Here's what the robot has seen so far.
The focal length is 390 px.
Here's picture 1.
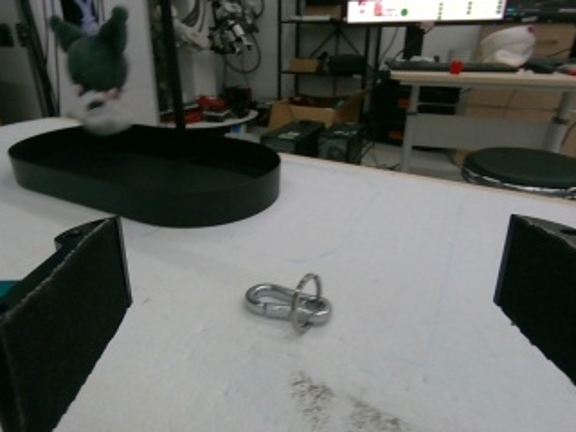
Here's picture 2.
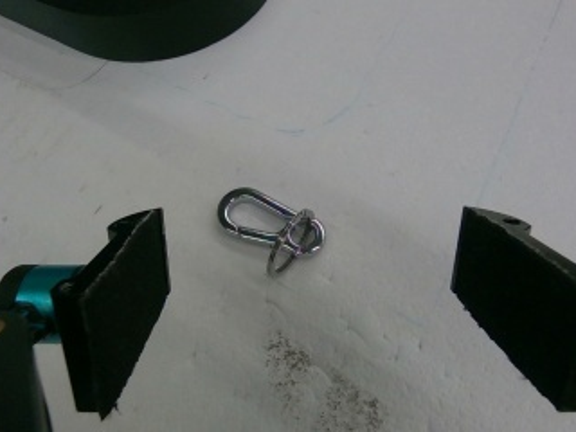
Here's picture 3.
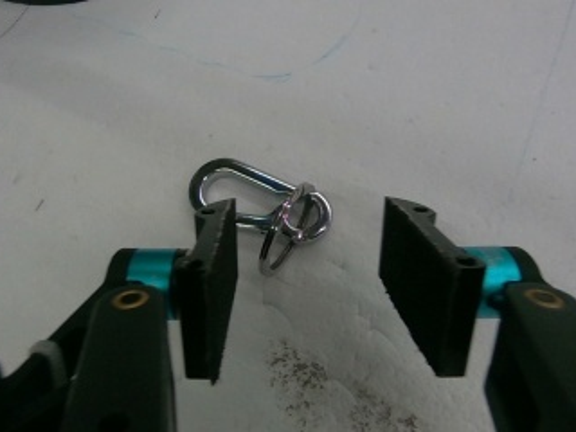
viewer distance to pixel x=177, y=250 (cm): 8.2
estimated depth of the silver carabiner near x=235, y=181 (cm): 13.4
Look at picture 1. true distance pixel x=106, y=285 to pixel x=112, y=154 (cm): 43.4
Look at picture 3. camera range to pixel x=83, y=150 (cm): 14.0
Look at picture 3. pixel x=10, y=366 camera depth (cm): 12.2
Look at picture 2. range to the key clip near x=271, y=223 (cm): 17.1
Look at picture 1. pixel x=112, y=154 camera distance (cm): 46.0
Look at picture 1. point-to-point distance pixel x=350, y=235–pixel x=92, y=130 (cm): 32.0
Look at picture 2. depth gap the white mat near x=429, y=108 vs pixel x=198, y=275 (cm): 3.1
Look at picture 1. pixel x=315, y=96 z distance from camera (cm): 314.4
